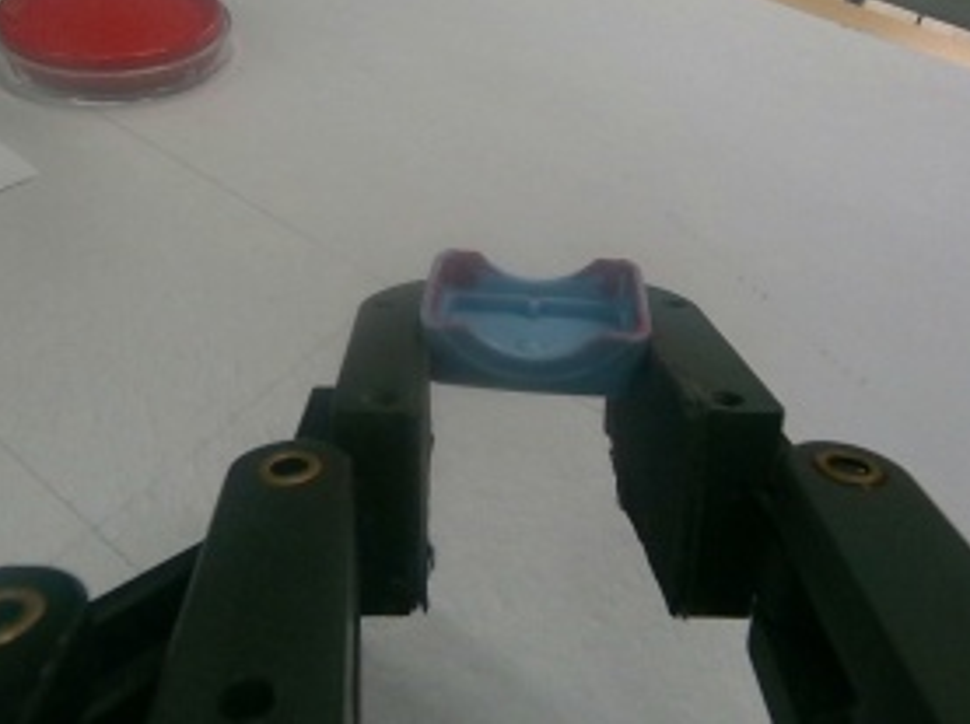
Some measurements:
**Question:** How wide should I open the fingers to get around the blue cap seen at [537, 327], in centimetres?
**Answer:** 1.2cm

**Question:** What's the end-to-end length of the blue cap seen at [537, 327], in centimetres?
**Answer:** 2.4cm

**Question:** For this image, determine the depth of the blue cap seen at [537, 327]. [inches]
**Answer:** 3.2in

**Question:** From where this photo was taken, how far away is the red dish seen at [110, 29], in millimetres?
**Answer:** 260mm

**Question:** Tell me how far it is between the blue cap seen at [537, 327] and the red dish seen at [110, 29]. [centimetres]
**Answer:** 24.0cm

